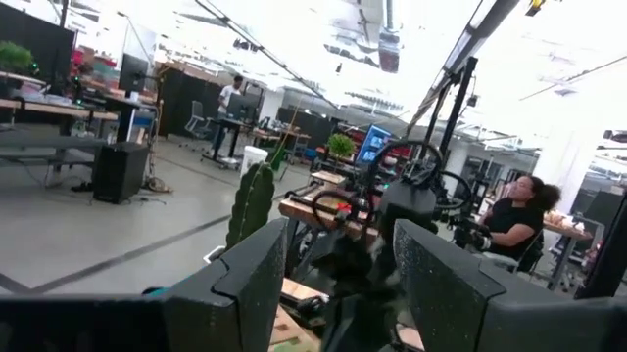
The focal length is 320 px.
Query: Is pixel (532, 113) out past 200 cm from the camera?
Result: Yes.
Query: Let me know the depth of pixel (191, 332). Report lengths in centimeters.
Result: Approx. 3.9 cm.
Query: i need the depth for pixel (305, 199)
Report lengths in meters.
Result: Approx. 2.137 m.
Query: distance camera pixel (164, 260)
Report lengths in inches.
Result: Approx. 101.6 in.
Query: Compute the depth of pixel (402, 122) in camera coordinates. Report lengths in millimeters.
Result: Approx. 5355 mm.
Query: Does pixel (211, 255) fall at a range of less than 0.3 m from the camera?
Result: No.
